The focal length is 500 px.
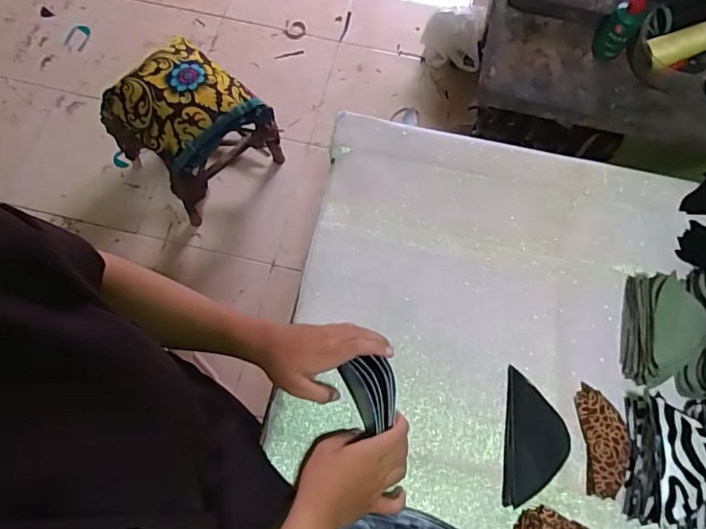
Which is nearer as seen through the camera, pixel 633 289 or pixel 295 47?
pixel 633 289

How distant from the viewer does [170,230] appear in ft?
4.851

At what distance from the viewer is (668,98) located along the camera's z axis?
0.750 meters

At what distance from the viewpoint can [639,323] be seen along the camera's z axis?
23.42 inches

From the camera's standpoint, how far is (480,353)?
608 mm

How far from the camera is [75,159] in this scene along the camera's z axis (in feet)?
5.088

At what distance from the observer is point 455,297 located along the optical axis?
0.637 m

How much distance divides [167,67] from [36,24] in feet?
2.992

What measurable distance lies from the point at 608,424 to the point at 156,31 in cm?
179.0

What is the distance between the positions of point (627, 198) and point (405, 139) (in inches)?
12.18

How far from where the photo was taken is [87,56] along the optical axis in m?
1.663

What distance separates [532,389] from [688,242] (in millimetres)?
292

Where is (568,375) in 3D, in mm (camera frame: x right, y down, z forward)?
(256, 132, 597)

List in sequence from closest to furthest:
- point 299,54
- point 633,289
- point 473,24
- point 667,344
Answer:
point 667,344
point 633,289
point 473,24
point 299,54

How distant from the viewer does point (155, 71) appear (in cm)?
118.2

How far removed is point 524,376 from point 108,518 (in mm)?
484

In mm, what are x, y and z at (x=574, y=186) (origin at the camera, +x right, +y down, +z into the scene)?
(301, -107, 684)

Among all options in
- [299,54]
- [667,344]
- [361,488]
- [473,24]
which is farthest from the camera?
[299,54]

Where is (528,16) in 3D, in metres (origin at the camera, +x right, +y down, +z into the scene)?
(0.271, -0.385, 0.779)

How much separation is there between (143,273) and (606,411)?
0.524 m

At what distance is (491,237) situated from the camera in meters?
0.661

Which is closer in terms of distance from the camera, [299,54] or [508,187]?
[508,187]
